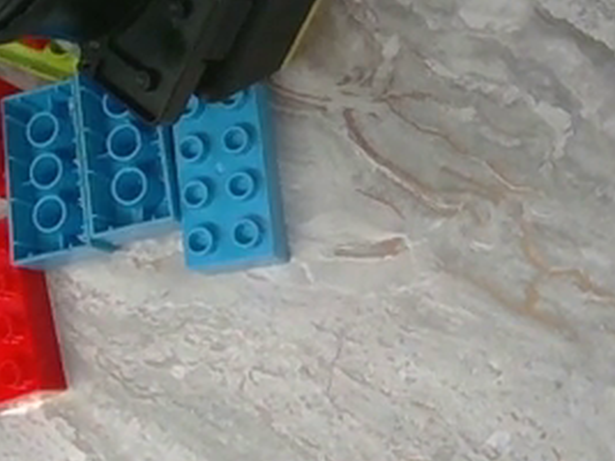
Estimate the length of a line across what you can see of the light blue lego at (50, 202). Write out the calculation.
True span: about 6.7 cm
Edge pixels: (25, 92), (64, 263)
Span in pixels = sqrt((64 - 25)^2 + (263 - 92)^2) = 175 px
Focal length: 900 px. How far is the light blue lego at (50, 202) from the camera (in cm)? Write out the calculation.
Depth = focal length * true span / span in pixels = 900 * 6.7 / 175 = 34.5 cm
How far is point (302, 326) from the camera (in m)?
0.301
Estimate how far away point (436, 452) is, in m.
0.277
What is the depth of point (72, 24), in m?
0.237
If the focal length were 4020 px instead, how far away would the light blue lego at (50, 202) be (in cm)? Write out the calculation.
Depth = focal length * true span / span in pixels = 4020 * 6.7 / 175 = 153.9 cm
